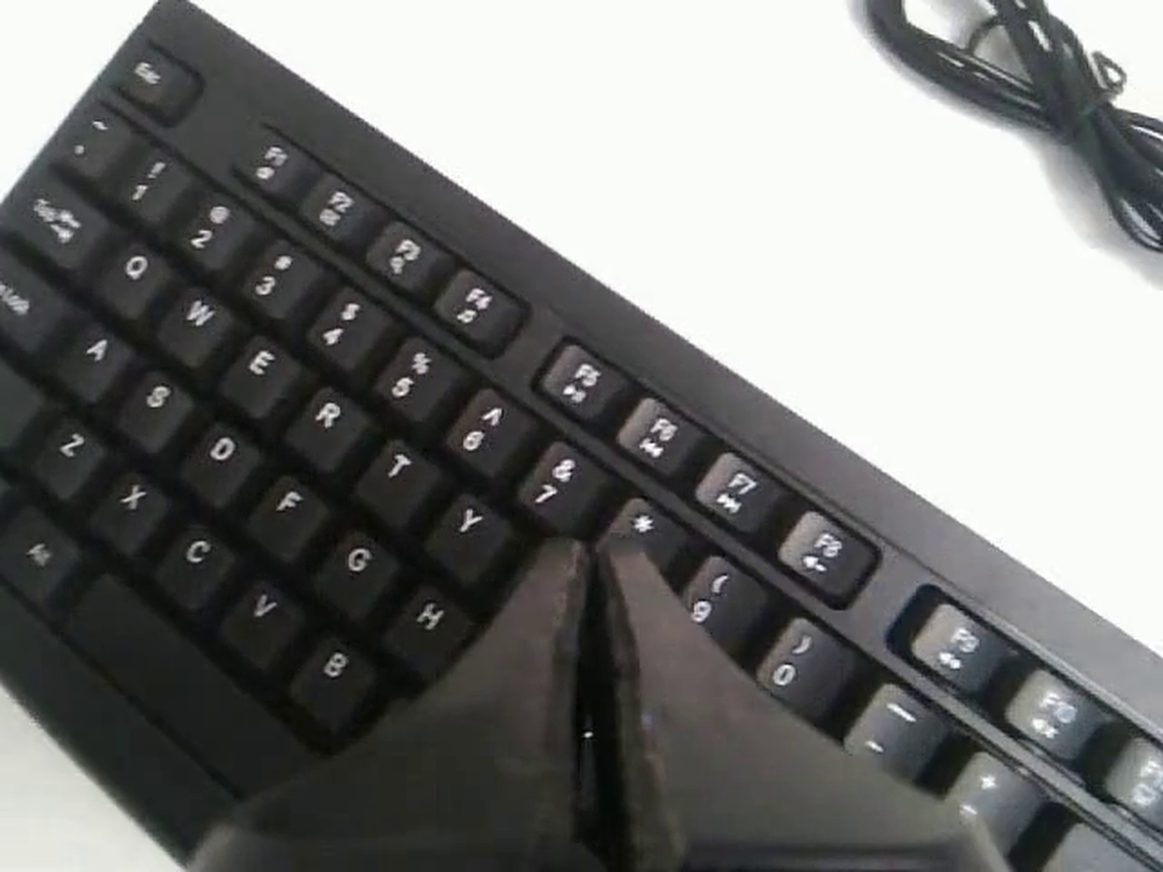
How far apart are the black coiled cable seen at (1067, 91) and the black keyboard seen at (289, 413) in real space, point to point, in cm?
18.1
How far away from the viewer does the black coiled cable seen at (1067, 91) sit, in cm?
19.6
